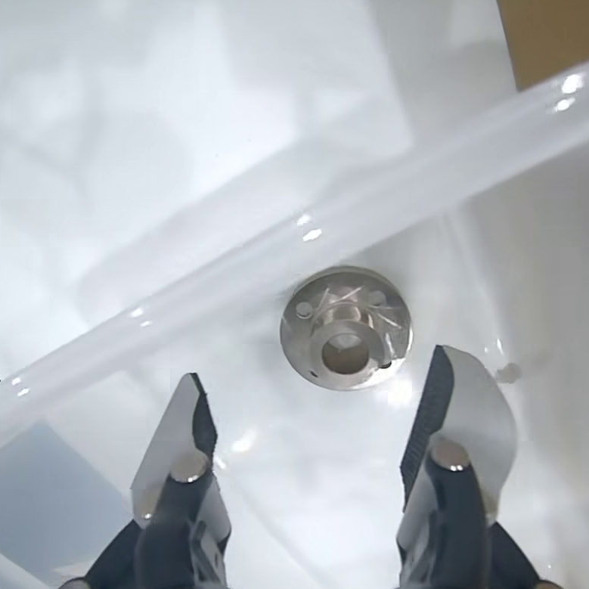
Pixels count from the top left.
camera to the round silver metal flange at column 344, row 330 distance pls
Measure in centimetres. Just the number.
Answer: 14.7
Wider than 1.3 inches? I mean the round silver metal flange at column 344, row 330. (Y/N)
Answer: Y
